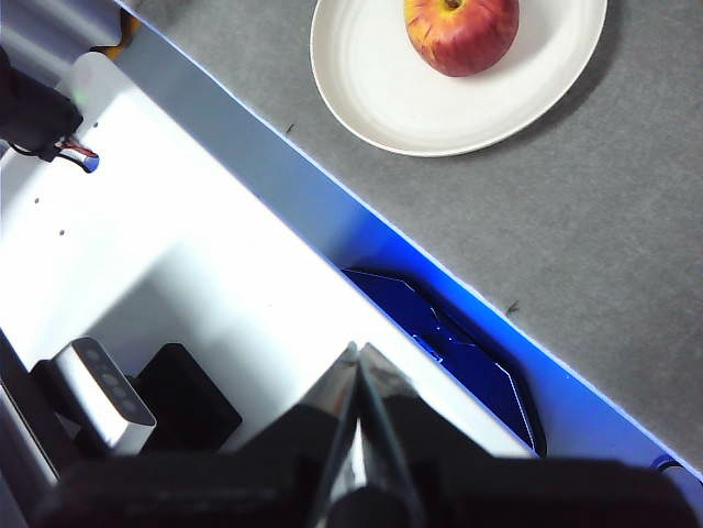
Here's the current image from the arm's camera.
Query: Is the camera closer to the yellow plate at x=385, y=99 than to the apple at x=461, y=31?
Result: no
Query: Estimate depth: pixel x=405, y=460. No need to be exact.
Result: 8 cm
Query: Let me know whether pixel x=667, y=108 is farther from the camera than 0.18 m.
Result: yes
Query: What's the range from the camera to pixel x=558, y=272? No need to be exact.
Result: 31 cm
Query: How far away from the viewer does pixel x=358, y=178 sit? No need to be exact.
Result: 37 cm
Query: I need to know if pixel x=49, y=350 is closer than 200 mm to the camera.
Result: no
